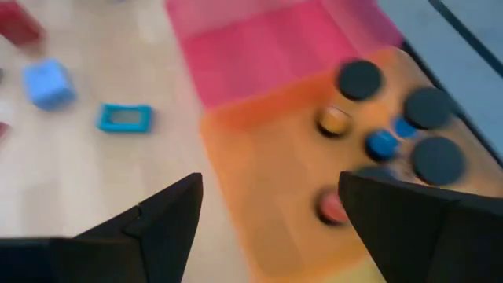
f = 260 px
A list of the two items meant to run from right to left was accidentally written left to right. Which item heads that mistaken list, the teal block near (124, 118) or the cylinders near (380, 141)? the teal block
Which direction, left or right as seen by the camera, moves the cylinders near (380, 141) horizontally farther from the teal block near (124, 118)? right
